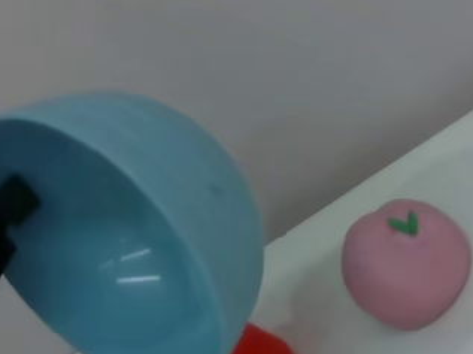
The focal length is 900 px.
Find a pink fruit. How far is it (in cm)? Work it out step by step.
Pixel: (408, 254)
Opposite edges: (352, 227), (457, 297)
Size in the image = √((457 − 352)² + (297 − 227)²) = 126 px
True size ≈ 6.6 cm
Depth = focal length × true size / size in the image = 900 × 6.6 / 126 = 47.1 cm
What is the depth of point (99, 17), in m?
0.54
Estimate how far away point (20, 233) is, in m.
0.45
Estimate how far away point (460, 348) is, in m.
0.44
